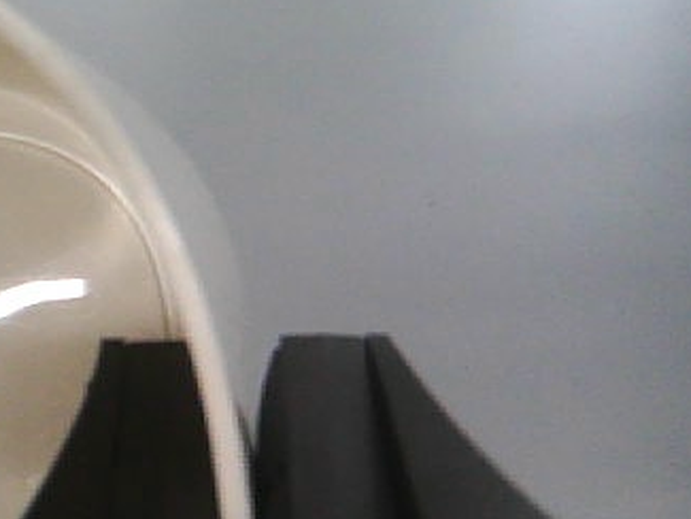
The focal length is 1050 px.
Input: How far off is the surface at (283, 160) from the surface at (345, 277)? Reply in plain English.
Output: roughly 7.1 inches
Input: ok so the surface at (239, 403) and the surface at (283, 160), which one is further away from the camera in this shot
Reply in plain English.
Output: The surface at (283, 160) is the farther one.
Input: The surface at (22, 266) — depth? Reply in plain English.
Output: Looks like 6.6 inches.
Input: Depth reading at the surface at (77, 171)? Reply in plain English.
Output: Somewhere near 6.4 inches.
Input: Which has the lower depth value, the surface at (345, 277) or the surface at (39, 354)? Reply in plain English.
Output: The surface at (39, 354) is closer.
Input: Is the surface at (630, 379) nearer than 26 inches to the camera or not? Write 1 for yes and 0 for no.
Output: 0
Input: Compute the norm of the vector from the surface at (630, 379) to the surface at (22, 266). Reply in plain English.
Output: Around 42.2 inches, point to point.
